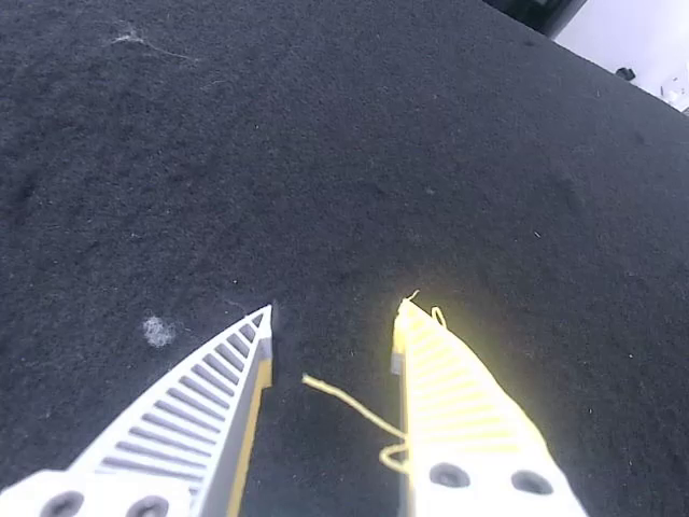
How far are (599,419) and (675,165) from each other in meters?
0.22

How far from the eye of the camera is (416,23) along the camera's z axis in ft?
1.06

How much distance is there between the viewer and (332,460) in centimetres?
17.2

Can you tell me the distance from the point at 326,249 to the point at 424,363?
0.353 feet

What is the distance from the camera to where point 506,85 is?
12.65 inches

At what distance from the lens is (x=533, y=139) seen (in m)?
0.30

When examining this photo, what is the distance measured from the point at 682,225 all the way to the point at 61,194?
345 millimetres

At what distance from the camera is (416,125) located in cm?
27.4

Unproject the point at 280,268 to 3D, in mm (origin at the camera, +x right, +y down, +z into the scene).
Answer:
(-21, 7, 203)

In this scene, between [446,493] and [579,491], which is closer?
[446,493]

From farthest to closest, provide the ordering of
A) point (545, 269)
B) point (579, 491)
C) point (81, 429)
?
point (545, 269) → point (579, 491) → point (81, 429)

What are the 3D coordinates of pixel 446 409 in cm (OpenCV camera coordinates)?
(2.2, 3.1, 9.7)

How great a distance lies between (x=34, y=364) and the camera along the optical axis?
6.25 inches

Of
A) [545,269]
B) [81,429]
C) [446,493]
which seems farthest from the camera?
[545,269]

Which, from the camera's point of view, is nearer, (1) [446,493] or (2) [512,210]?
(1) [446,493]

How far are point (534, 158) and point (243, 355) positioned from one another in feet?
0.79

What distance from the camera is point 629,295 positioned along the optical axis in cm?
26.1

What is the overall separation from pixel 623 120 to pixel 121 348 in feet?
1.16

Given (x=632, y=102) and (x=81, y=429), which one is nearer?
(x=81, y=429)

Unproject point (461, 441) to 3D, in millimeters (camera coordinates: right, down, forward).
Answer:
(23, 34, 88)

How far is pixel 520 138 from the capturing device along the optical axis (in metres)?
0.30

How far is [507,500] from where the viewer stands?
0.07 m

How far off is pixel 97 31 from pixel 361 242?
16.1 centimetres
